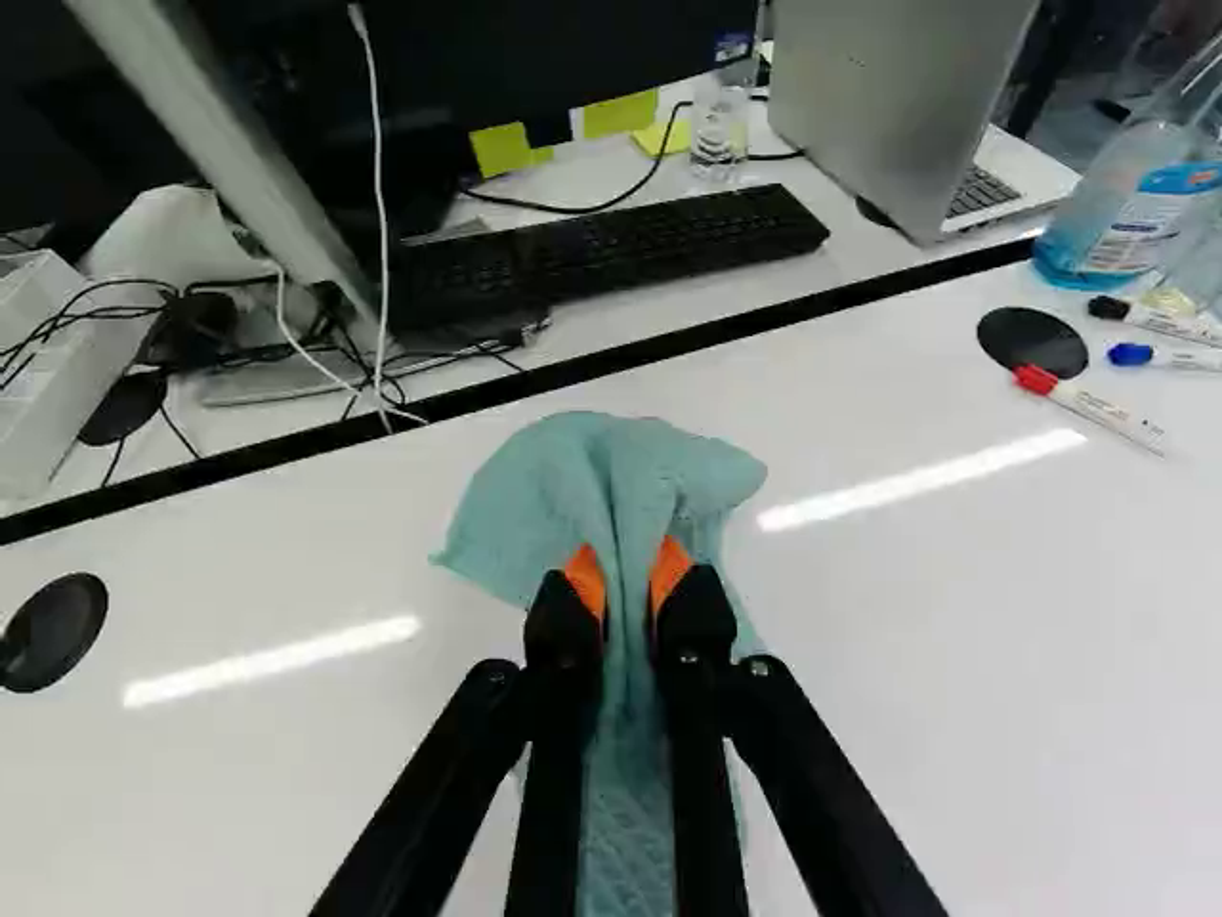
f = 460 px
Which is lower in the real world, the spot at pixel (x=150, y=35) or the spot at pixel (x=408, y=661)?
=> The spot at pixel (x=408, y=661) is lower.
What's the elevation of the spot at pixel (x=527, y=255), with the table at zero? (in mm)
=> Its height is 35 millimetres.
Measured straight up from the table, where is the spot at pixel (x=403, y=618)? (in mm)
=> Its height is 0 millimetres.
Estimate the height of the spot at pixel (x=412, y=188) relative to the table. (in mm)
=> Its height is 40 millimetres.
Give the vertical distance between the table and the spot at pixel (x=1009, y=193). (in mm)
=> Its height is 24 millimetres.
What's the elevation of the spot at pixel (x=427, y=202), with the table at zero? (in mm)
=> It's 29 millimetres up.
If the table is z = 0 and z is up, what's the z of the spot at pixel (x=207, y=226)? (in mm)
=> It's 96 millimetres up.
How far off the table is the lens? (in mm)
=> The camera is at 308 millimetres.
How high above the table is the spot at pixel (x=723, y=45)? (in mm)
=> It's 154 millimetres up.
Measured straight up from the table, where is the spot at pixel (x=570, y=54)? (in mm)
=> It's 175 millimetres up.
